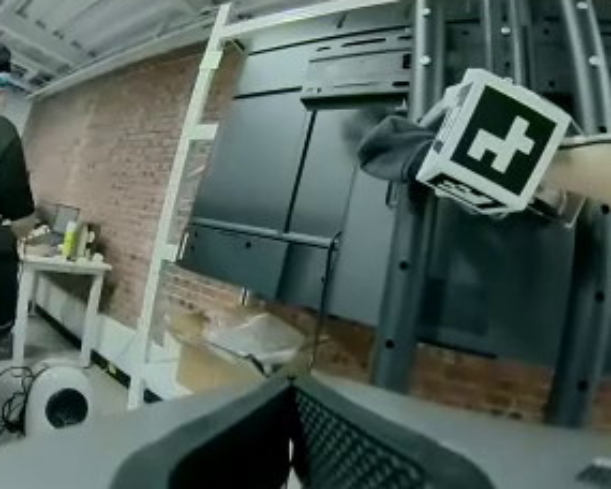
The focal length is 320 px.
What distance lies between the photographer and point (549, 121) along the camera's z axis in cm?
15.8

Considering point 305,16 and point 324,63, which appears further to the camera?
point 305,16

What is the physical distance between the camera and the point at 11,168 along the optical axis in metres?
0.660

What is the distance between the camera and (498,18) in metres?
0.378

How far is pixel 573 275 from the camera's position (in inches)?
11.70

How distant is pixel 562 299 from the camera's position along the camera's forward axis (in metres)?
0.343

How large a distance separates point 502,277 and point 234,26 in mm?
1172

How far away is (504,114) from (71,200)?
3.392 metres

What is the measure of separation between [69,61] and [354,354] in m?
4.238

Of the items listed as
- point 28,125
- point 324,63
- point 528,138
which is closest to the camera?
point 528,138

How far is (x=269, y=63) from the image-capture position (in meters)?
0.704

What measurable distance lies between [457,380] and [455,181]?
1.249 meters

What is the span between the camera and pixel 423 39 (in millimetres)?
389

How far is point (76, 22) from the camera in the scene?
7.881 feet

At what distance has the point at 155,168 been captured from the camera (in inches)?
82.97

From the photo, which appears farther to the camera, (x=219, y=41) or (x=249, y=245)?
(x=219, y=41)

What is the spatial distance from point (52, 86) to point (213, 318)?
171.77 inches

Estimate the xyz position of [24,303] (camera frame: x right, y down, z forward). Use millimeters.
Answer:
(-1657, 385, 1537)

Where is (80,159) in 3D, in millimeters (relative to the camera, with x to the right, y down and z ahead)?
(-2185, -800, 2664)

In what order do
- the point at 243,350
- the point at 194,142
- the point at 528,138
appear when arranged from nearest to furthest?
1. the point at 528,138
2. the point at 243,350
3. the point at 194,142

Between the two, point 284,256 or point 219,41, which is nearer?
point 284,256

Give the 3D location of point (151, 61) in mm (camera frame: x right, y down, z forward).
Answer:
(-1343, -1599, 2388)

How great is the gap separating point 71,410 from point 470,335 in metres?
1.490
